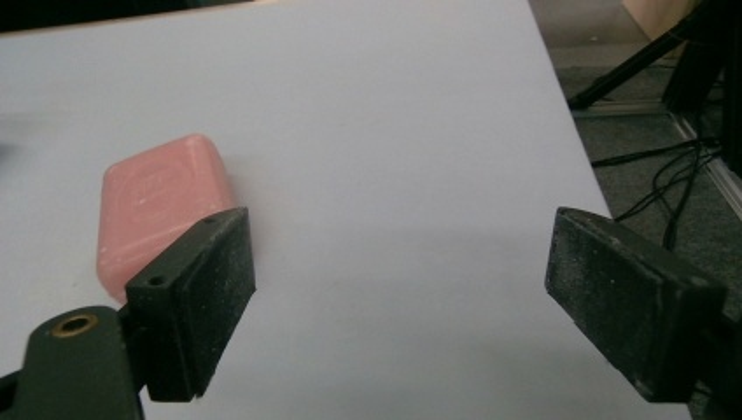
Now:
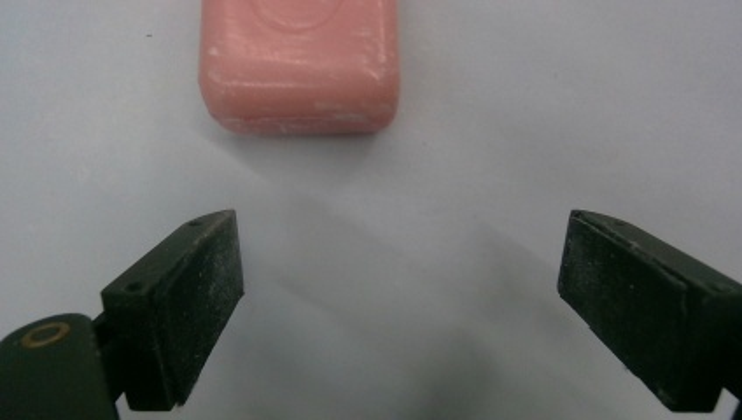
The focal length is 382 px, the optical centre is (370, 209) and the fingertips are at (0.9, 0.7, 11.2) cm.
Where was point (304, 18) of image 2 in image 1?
[160, 210]
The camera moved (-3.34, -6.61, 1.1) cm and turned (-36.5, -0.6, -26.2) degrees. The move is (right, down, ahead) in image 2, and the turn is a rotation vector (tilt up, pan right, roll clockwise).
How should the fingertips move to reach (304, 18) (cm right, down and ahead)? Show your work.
Same point in image 1: (160, 210)
Lens distortion: small
Without the rotation = (160, 210) rotated by (36.5, 0.6, 26.2) degrees = (190, -204)
Parallax in y = -204 - 18 = -222 px
Pixels from centre = -204 - 209 = -413 px
Depth = (focal length * move down - pixels from centre * move ahead) / parallax = (382 * (-6.61) - (-413) * 1.1) / (-222) = (-2525.02 - (-454.3)) / (-222) = -2070.72 / (-222) = 9.3 cm
Right of the camera = (x - centre x) * depth / focal length = (304 - 370) * 9.3 / 382 = -1.6 cm
Down from the camera = (y - centre y) * depth / focal length = (18 - 209) * 9.3 / 382 = -4.7 cm
Offset = (right, down, depth) - fingertips = (-1.6, -4.7, 9.3) - (0.9, 0.7, 11.2) = (-2.5, -5.4, -1.9) cm
If I closed now, would that point be between the fingertips? no
